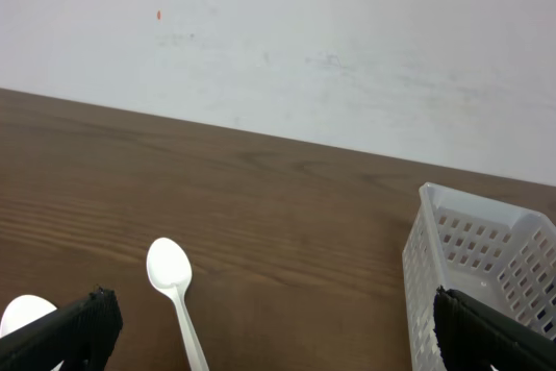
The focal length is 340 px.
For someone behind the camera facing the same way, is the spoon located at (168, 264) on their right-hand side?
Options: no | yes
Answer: no
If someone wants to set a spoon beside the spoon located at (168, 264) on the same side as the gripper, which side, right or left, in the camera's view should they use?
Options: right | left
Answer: right
